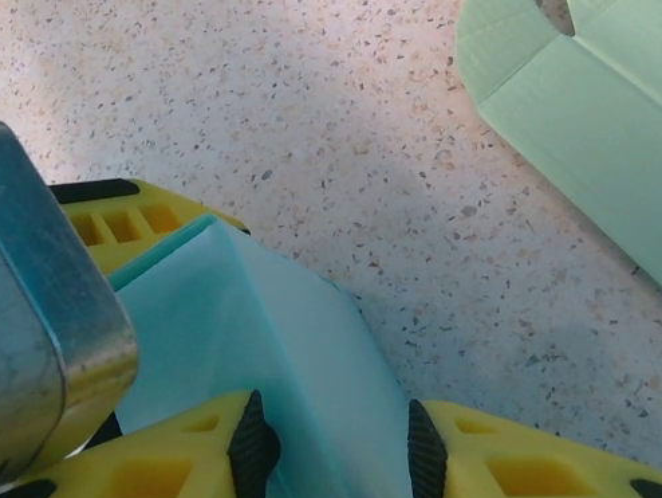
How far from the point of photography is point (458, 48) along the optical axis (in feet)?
0.586

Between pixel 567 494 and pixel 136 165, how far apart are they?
23.2cm

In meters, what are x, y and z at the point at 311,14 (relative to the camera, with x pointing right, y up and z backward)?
(-0.009, 0.104, -0.229)

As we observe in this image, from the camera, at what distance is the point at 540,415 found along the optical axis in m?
0.166

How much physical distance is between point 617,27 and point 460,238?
0.285 ft

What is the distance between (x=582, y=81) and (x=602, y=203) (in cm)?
4.2

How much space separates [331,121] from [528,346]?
0.375 feet

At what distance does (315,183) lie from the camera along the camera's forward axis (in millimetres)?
212

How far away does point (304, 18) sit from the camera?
0.230 m

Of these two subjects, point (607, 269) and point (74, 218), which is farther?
point (607, 269)

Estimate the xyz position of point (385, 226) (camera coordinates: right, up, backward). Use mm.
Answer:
(20, 9, -198)

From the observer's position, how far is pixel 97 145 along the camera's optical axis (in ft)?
0.860

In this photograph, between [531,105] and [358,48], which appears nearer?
[531,105]

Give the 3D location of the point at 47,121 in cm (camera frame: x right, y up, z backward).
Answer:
(-15.3, 6.9, -28.0)

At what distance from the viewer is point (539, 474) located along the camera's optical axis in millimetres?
71

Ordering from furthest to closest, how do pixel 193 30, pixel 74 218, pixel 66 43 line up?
pixel 66 43, pixel 193 30, pixel 74 218

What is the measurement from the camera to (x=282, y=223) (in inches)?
8.43

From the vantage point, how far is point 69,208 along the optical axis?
131 mm

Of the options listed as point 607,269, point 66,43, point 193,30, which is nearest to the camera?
point 607,269

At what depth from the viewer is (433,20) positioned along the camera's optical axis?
0.206 metres

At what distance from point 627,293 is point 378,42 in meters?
0.133

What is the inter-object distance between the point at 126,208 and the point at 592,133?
0.473 feet

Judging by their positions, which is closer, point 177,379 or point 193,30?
point 177,379
